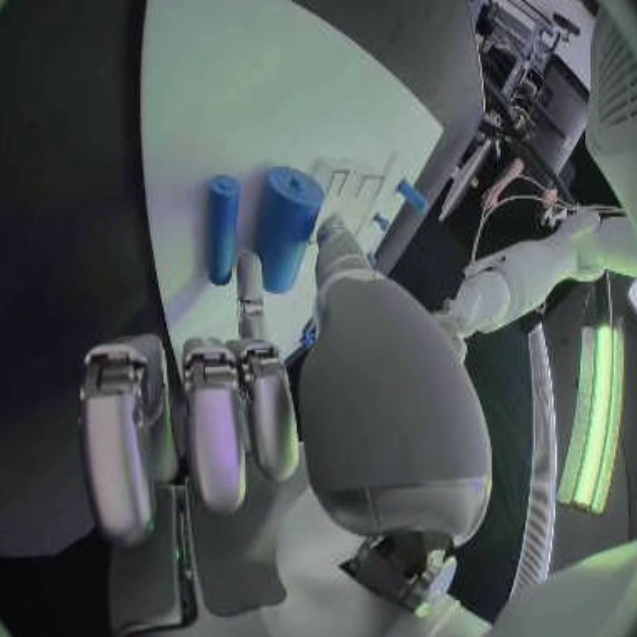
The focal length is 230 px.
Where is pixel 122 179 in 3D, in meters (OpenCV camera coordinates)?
(-0.075, -0.044, 0.060)

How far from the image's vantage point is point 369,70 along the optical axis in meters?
0.11

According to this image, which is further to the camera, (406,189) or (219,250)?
(406,189)

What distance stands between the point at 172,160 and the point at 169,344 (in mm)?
111

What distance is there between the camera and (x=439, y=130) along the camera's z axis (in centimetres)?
27.1

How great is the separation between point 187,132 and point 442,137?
0.39 meters

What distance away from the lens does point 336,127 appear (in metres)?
0.13

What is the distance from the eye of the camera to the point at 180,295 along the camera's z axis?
0.400 feet

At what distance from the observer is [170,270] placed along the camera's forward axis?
104mm

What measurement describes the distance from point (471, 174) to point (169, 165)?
6.096ft

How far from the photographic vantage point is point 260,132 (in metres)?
0.10

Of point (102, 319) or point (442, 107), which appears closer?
point (102, 319)

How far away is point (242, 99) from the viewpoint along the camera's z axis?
0.08 metres

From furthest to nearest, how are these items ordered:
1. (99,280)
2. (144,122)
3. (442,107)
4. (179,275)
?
(442,107) > (179,275) > (99,280) > (144,122)

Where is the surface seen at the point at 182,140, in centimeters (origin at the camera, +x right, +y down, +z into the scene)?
(-5.3, -5.8, 6.9)

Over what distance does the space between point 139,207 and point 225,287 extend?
0.275 feet

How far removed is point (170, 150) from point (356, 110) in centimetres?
12.4

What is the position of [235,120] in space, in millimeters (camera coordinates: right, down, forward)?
(-36, -71, 81)

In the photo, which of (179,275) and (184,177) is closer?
(184,177)

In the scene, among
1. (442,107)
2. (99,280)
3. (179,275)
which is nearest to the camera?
(99,280)

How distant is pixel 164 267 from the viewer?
99 millimetres

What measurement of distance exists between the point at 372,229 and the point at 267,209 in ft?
0.73

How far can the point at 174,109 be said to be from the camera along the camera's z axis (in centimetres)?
5.8
